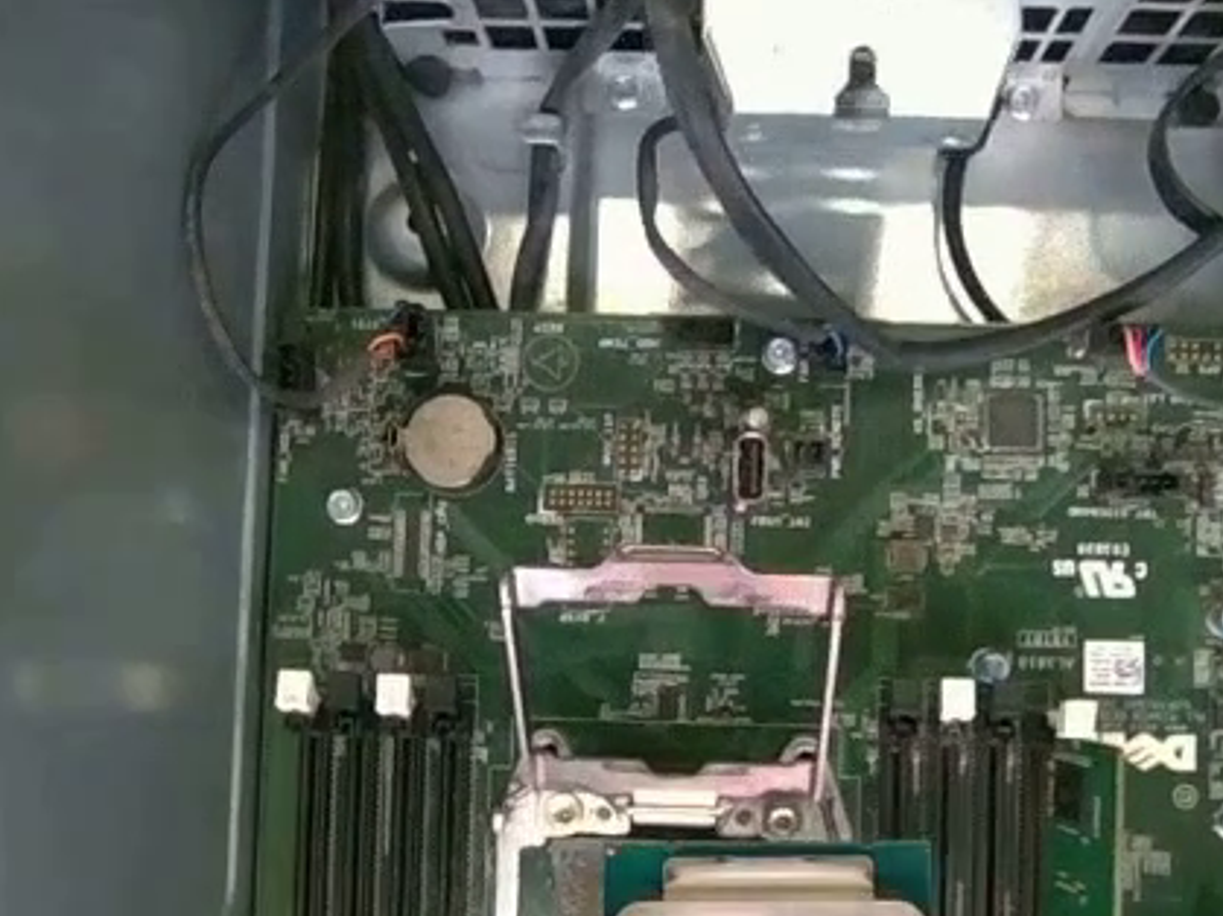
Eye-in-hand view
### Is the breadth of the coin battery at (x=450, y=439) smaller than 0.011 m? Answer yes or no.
no

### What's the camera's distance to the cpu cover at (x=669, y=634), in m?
0.251 m

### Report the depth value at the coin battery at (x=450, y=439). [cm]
24.8 cm

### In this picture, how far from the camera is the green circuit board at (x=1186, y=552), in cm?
25.1 cm

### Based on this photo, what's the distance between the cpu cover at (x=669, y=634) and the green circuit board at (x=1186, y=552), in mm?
114 mm

